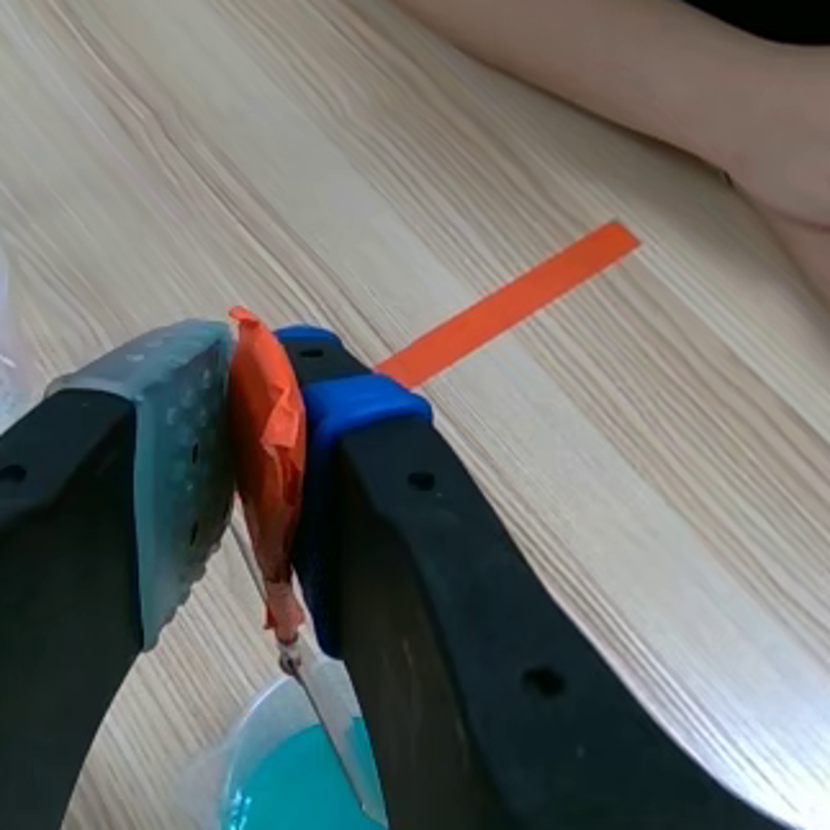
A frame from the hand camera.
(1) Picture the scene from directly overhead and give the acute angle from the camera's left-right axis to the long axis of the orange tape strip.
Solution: about 36 deg
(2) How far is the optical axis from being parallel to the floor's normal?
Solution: about 27 deg
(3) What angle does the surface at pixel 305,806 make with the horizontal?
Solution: about 6 deg
